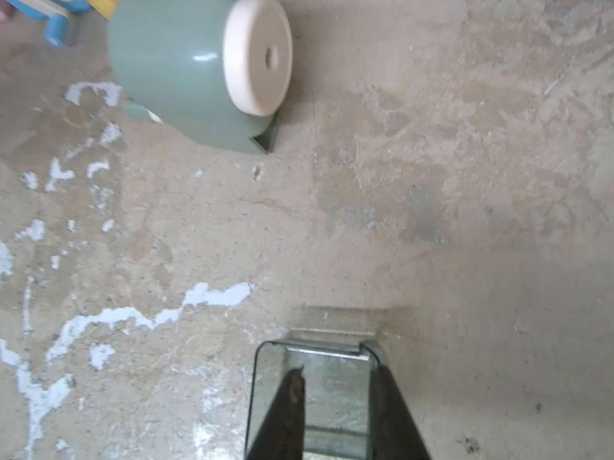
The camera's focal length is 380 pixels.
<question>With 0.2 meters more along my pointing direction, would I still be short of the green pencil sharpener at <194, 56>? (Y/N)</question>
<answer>N</answer>
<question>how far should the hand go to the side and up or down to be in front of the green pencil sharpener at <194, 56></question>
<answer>left 0.057 meters, up 0.060 meters</answer>
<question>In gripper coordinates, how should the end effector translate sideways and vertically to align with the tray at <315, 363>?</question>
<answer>left 0.010 meters, down 0.073 meters</answer>
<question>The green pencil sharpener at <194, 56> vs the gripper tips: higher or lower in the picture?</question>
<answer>higher</answer>
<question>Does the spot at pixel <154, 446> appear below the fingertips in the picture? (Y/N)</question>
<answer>Y</answer>
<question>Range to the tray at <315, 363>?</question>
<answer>0.186 meters</answer>
